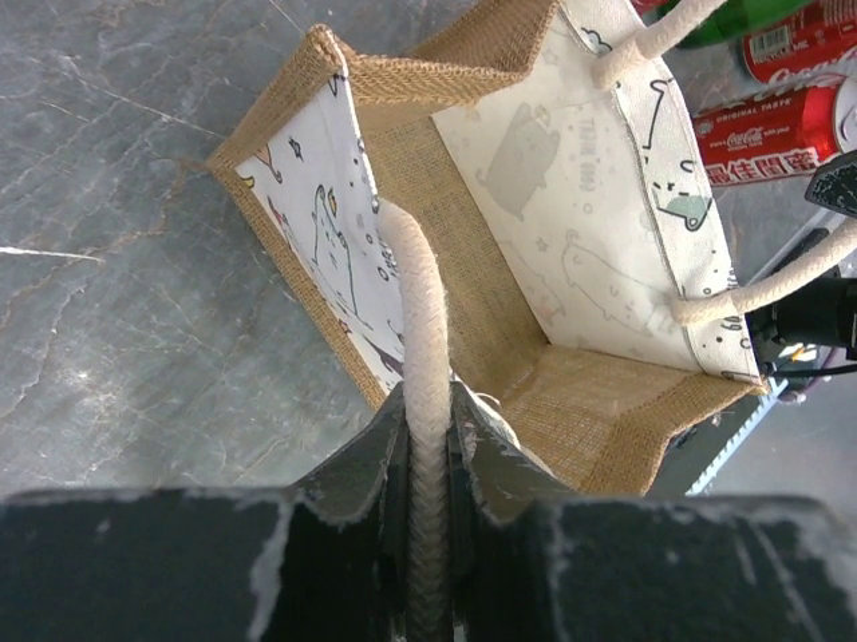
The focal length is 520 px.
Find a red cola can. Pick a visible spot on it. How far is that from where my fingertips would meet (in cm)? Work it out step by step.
Where the fingertips would meet: at (428, 387), depth ≈ 14.9 cm
Red cola can: at (781, 133), depth ≈ 34.6 cm
Ahead = object depth − fingertip depth = 34.6 − 14.9 = 19.7 cm
Right of the fingertips ≈ 23.3 cm
Down from the fingertips ≈ -14.5 cm
Straight-line distance = √(ahead² + right² + down²) = √(19.7² + 23.3² + (-14.5)²) = 33.8 cm
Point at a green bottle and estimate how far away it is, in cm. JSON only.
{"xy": [725, 30], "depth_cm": 38.2}
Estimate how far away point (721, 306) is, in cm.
23.5
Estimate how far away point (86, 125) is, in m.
0.241
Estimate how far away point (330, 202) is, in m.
0.181
